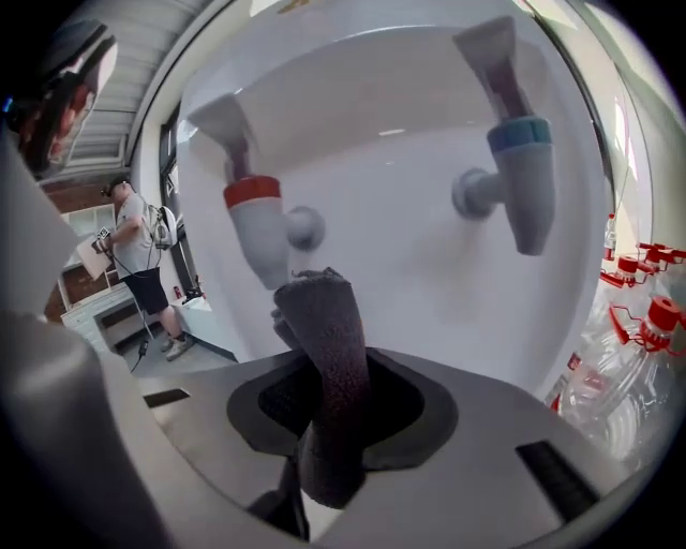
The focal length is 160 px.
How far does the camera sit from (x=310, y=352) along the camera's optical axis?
8.0 cm

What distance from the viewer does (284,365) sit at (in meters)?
0.076

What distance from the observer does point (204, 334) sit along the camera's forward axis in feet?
3.224

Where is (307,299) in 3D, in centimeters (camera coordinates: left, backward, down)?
(1.9, -8.1, 1.4)

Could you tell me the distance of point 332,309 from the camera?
82 mm

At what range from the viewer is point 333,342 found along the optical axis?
7.8 centimetres

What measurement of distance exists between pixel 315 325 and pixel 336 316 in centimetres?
1.1

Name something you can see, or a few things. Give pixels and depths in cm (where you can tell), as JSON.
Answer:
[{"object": "blue-collared tap", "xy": [521, 171]}, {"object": "dark grey towelling cloth", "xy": [327, 343], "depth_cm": 7.8}, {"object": "red-collared tap", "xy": [254, 231]}]

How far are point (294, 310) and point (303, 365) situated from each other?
0.030 m

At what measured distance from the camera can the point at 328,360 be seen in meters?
0.078

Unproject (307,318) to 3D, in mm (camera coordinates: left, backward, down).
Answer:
(19, -80, 24)

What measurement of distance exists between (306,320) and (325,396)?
0.152 ft

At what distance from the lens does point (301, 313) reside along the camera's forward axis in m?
0.081

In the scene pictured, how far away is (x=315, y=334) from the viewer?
0.259 ft
